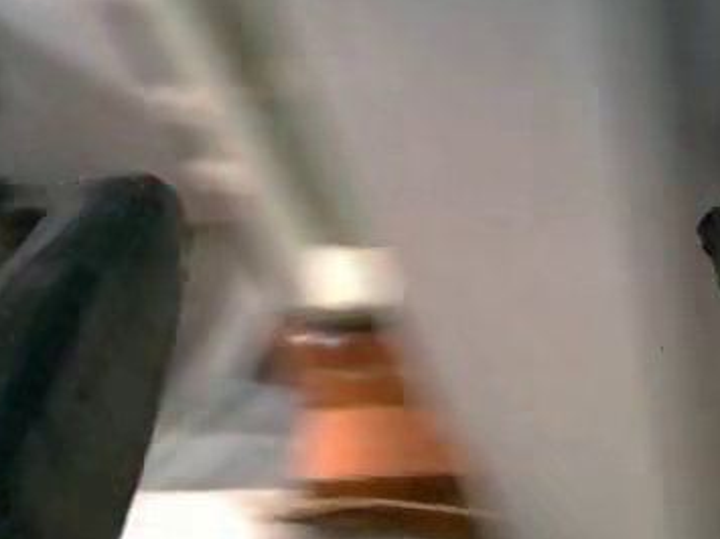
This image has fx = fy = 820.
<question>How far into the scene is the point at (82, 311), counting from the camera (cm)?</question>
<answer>about 7.4 cm</answer>
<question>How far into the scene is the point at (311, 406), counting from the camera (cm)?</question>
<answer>about 100.0 cm</answer>
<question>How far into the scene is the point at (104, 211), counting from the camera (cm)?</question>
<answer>about 8.3 cm</answer>
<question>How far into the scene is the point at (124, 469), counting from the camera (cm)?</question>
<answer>about 8.0 cm</answer>
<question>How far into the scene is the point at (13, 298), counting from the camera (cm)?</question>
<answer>about 7.3 cm</answer>
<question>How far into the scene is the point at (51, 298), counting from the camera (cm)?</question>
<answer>about 7.3 cm</answer>
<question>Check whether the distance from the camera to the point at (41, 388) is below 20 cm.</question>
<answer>yes</answer>
